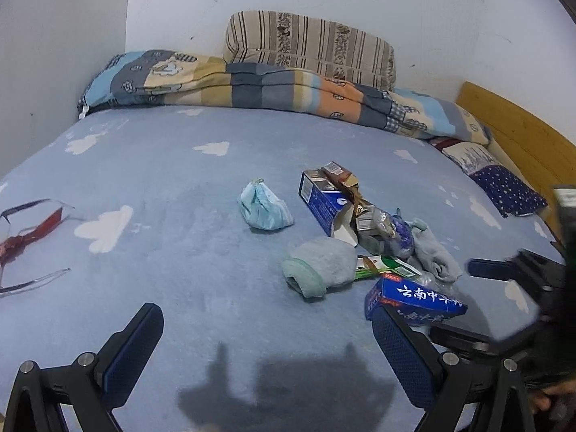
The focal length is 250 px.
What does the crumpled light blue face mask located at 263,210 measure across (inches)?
About 3.0 inches.
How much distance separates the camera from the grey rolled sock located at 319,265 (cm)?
About 23.8 centimeters.
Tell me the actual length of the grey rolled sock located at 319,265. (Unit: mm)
About 80 millimeters.
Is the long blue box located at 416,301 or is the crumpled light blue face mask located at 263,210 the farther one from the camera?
The crumpled light blue face mask.
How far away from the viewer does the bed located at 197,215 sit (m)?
About 0.330 meters.
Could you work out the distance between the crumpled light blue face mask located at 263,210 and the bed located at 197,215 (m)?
About 0.093 meters.
